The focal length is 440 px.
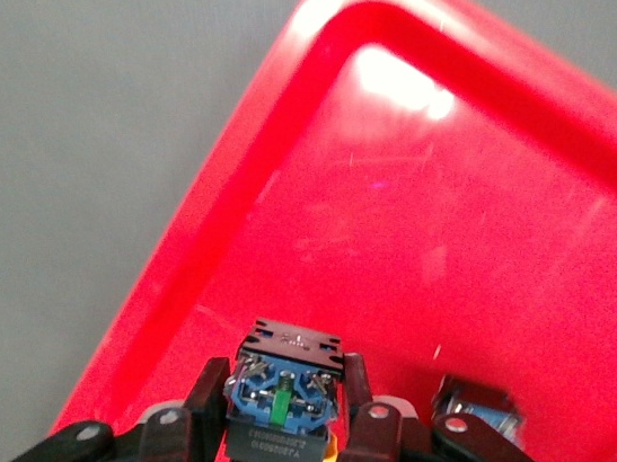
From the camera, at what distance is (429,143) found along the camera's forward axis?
0.672ft

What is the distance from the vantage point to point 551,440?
0.214 meters

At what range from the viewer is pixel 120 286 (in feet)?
0.816

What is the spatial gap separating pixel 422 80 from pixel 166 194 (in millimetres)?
142

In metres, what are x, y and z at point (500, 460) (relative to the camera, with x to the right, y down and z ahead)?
(0.042, 0.050, 0.094)

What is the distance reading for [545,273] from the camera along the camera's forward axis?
8.02 inches

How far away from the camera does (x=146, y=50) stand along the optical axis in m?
0.226

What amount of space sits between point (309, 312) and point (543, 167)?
132 mm

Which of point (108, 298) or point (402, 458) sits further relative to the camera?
point (108, 298)

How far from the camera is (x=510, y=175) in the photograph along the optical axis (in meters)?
0.201

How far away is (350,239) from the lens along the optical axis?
21.8 cm

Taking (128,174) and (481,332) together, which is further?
(128,174)

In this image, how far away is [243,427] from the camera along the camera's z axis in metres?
0.133

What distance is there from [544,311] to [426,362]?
61 millimetres

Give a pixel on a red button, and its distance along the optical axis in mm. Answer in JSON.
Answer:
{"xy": [281, 400], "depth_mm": 131}

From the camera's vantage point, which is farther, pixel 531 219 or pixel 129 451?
pixel 531 219

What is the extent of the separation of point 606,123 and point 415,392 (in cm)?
15.0

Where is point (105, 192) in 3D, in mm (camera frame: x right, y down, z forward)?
(-112, -21, 241)
